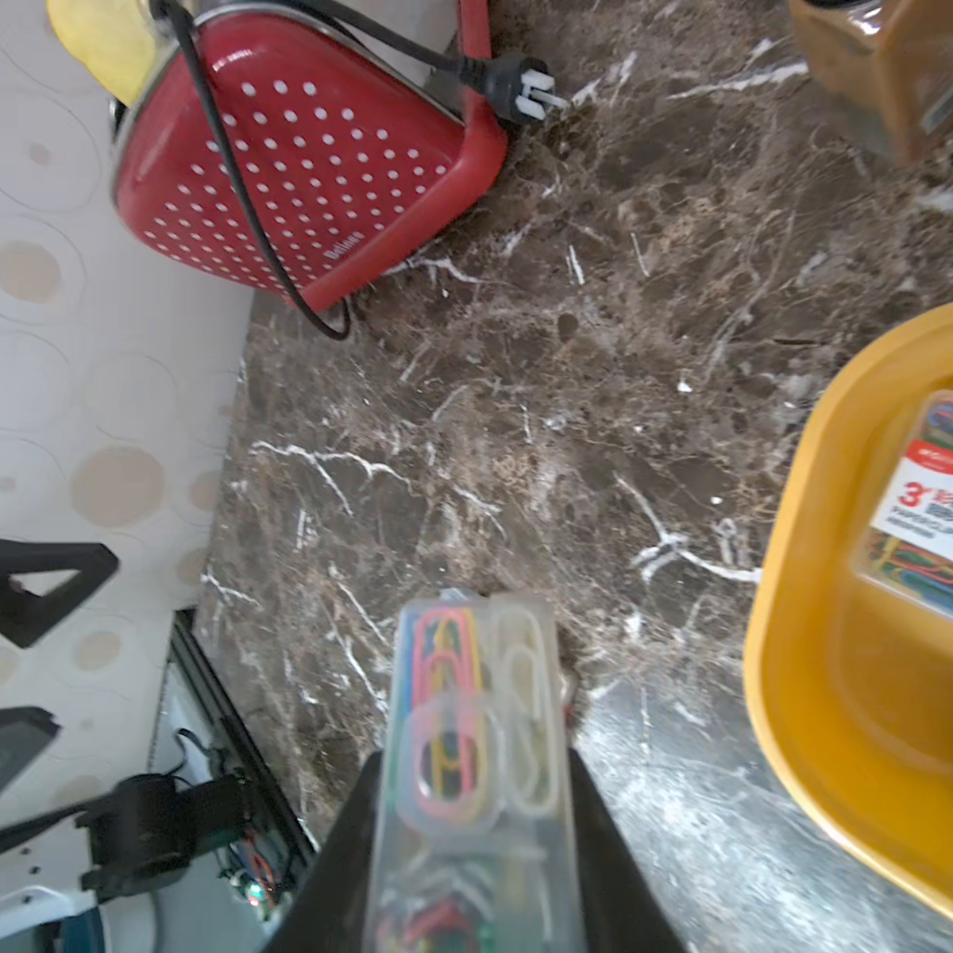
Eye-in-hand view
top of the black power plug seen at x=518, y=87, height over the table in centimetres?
Its top is 5.9 cm up.
